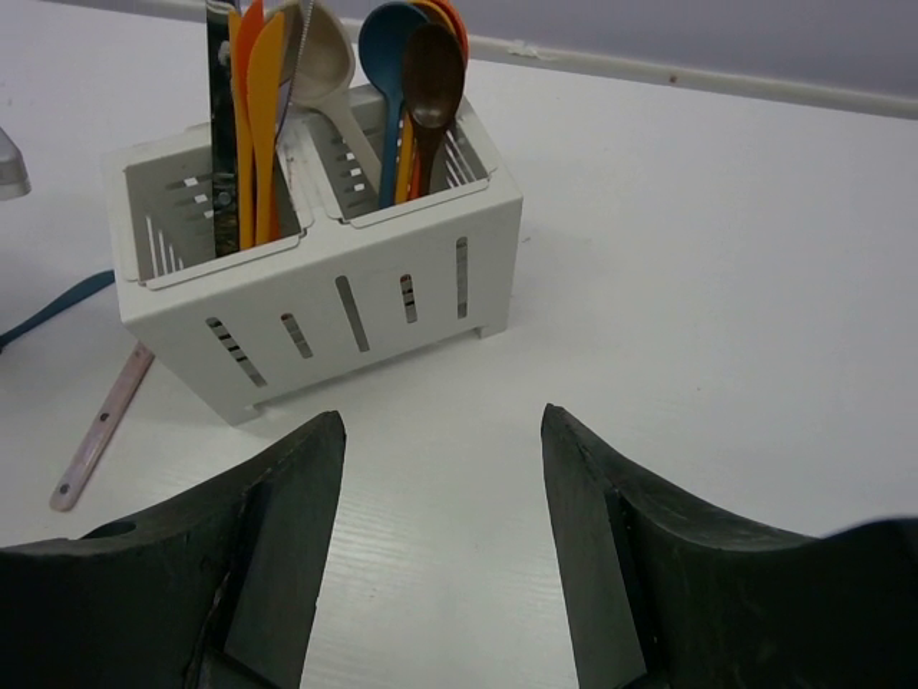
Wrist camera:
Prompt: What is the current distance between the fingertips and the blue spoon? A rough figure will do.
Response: 22cm.

